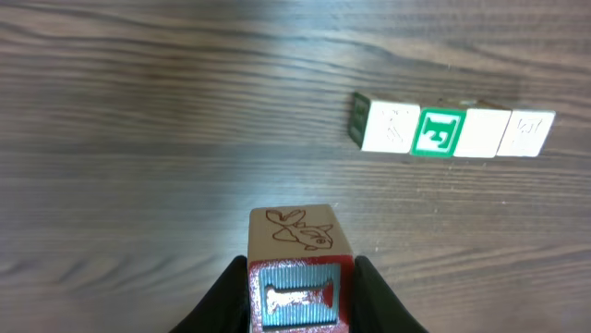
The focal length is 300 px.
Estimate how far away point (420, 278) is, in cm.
27.0
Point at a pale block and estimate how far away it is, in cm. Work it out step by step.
Position in the image: (485, 123)
Opposite edges: (475, 156), (489, 109)
Apparent size = sqrt((489 - 475)^2 + (156 - 109)^2) = 49 px
Real size: about 3.0 cm
Distance = focal length * real size / apparent size = 300 * 3.0 / 49 = 18.4 cm
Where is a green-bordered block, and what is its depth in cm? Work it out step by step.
Position in the image: (440, 126)
Opposite edges: (432, 156), (444, 109)
Apparent size = sqrt((444 - 432)^2 + (156 - 109)^2) = 49 px
Real size: about 2.9 cm
Distance = focal length * real size / apparent size = 300 * 2.9 / 49 = 17.8 cm
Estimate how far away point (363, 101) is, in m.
0.178
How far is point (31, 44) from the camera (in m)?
0.158
